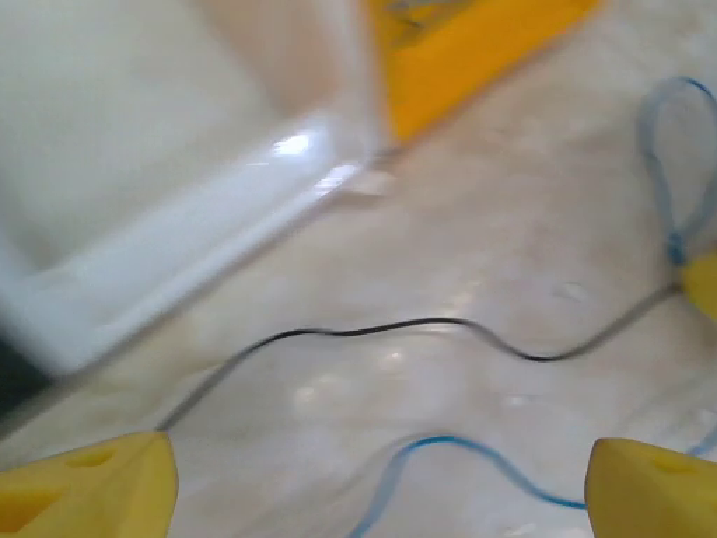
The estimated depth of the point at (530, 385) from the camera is 8.1 inches.
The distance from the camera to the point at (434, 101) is 7.4 inches.
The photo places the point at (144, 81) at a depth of 8.1 inches.
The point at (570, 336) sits 8.4 inches from the camera.
